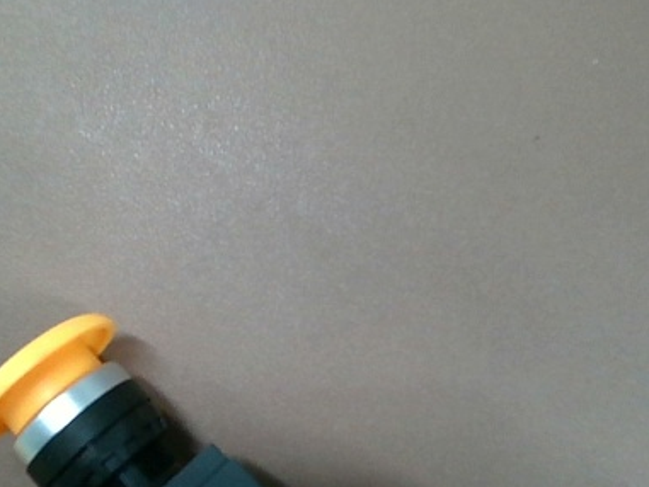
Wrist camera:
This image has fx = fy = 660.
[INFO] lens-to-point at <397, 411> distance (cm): 16
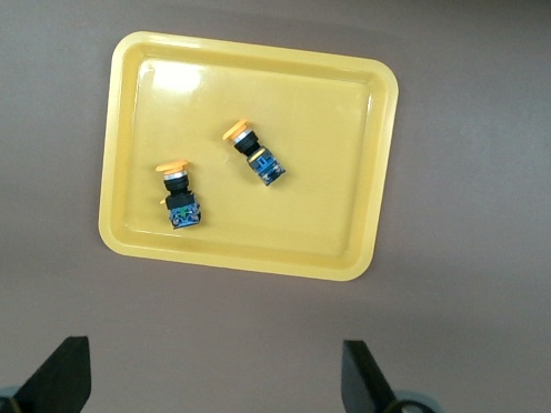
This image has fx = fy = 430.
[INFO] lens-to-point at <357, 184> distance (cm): 54
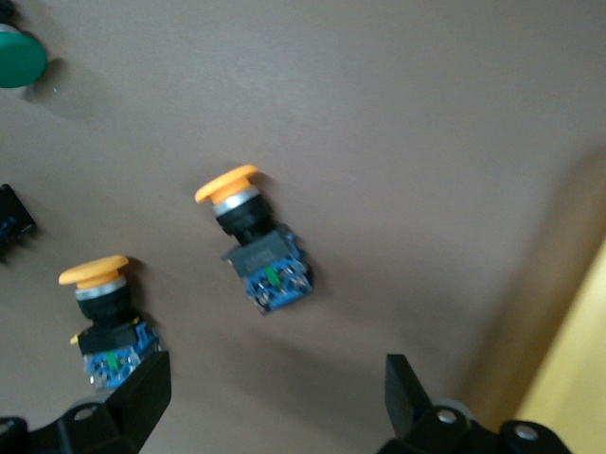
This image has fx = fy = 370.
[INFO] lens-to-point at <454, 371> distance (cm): 23
